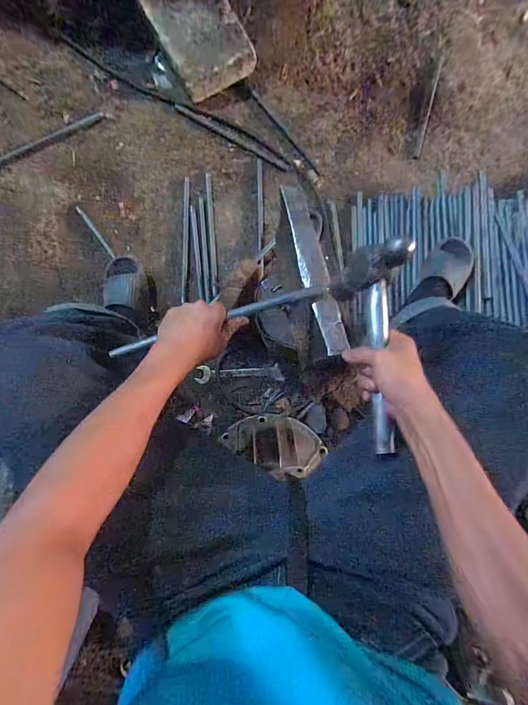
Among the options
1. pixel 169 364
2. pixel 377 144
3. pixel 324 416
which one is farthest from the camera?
pixel 377 144

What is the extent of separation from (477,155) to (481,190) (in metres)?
0.201

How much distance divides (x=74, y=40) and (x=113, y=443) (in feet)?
3.781

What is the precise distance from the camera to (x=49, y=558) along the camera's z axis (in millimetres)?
246

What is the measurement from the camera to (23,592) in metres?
0.225

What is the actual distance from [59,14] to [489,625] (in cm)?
147.8

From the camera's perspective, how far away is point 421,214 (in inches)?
36.87

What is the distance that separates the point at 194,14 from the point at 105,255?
2.083 feet

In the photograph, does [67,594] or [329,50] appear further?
[329,50]

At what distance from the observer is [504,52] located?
105.6 cm

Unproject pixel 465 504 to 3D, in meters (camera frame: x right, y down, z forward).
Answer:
(0.198, 0.149, 0.341)

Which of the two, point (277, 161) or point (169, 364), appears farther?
point (277, 161)

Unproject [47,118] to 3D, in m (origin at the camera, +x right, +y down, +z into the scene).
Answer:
(-0.564, -0.610, 0.903)

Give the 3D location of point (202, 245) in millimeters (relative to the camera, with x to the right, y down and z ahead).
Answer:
(-160, -279, 902)

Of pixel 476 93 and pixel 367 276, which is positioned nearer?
pixel 367 276

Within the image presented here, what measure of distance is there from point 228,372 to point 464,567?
643mm

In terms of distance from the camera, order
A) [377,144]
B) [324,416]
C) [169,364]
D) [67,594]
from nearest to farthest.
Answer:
[67,594]
[169,364]
[324,416]
[377,144]

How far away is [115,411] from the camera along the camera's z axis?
1.112ft

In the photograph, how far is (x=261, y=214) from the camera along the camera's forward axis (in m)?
0.928

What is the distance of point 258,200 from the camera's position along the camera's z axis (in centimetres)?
93.1

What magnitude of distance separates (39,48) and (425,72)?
108.1 centimetres

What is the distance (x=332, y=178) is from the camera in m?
0.967

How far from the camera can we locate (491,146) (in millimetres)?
1045
